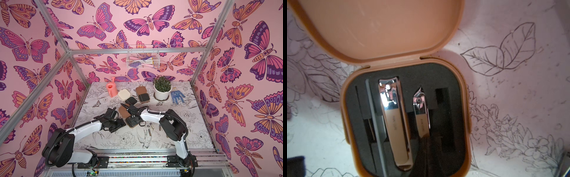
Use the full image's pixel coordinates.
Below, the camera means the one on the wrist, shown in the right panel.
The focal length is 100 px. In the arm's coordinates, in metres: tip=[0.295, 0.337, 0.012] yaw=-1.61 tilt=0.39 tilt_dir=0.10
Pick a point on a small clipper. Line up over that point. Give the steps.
Small clipper: at (421, 116)
Where the gripper would land: (427, 137)
Offset right in the picture ≈ -0.005 m
Offset up in the picture ≈ 0.027 m
Picture right, in the arm's axes = (cos(yaw), sin(yaw)) = (cos(-1.61), sin(-1.61)) = (-0.039, -0.999)
Picture up, in the arm's axes = (-sin(yaw), cos(yaw)) = (0.999, -0.039)
Move = offset right * picture right + offset up * picture up = -0.005 * (-0.039, -0.999) + 0.027 * (0.999, -0.039) = (0.027, 0.004) m
Goal = tip + move = (0.295, 0.337) + (0.027, 0.004) = (0.322, 0.341) m
Length of the move = sqrt(0.027^2 + 0.004^2) = 0.027 m
Already lined up (within 0.02 m)? 0.027 >= 0.02, so no
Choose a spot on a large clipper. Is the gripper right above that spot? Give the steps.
Large clipper: at (394, 122)
Where the gripper would land: (427, 137)
Offset right in the picture ≈ -0.028 m
Offset up in the picture ≈ 0.022 m
Picture right, in the arm's axes = (cos(yaw), sin(yaw)) = (cos(-1.61), sin(-1.61)) = (-0.039, -0.999)
Picture up, in the arm's axes = (-sin(yaw), cos(yaw)) = (0.999, -0.039)
Move = offset right * picture right + offset up * picture up = -0.028 * (-0.039, -0.999) + 0.022 * (0.999, -0.039) = (0.023, 0.027) m
Goal = tip + move = (0.295, 0.337) + (0.023, 0.027) = (0.318, 0.364) m
Length of the move = sqrt(0.023^2 + 0.027^2) = 0.035 m
Lined up (within 0.02 m)? 0.035 >= 0.02, so no
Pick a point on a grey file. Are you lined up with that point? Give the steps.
Grey file: at (375, 122)
Where the gripper would land: (427, 137)
Offset right in the picture ≈ -0.045 m
Offset up in the picture ≈ 0.021 m
Picture right, in the arm's axes = (cos(yaw), sin(yaw)) = (cos(-1.61), sin(-1.61)) = (-0.039, -0.999)
Picture up, in the arm's axes = (-sin(yaw), cos(yaw)) = (0.999, -0.039)
Move = offset right * picture right + offset up * picture up = -0.045 * (-0.039, -0.999) + 0.021 * (0.999, -0.039) = (0.023, 0.044) m
Goal = tip + move = (0.295, 0.337) + (0.023, 0.044) = (0.318, 0.381) m
Length of the move = sqrt(0.023^2 + 0.044^2) = 0.050 m
Lined up (within 0.02 m)? 0.050 >= 0.02, so no
